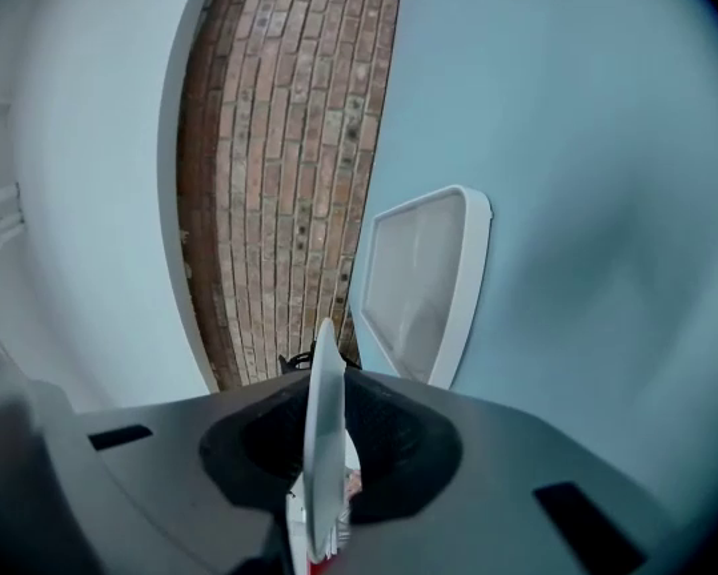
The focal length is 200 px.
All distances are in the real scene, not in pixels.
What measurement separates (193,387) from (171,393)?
266 mm

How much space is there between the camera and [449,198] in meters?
0.193

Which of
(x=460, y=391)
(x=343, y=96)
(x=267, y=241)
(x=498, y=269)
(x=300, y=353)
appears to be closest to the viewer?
(x=498, y=269)

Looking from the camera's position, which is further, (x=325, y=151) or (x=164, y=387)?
(x=164, y=387)

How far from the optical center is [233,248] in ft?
2.163

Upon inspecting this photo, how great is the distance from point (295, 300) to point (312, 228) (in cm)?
31.4

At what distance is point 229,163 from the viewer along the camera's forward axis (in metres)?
0.511

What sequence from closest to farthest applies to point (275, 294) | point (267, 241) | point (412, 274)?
point (412, 274), point (267, 241), point (275, 294)

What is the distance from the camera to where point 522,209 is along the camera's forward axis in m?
0.133

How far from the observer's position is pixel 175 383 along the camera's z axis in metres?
0.830

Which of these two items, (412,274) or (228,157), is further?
(228,157)

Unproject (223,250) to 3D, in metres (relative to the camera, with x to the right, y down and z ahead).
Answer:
(-0.516, -0.134, 0.657)

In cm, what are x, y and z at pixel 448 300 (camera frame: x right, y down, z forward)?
(8.8, 1.3, 19.3)

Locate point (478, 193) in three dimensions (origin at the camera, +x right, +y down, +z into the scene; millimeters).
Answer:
(112, -84, 161)

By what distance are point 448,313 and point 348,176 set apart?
57.6 centimetres

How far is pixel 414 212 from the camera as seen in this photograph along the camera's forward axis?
27.5 centimetres

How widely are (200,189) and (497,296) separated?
84.3 cm

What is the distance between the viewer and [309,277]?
766mm

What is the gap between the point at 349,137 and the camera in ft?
1.762

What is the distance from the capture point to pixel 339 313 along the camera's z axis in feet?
2.856

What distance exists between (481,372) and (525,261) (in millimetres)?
102

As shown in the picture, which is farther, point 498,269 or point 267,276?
point 267,276

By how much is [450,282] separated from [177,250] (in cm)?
83.9
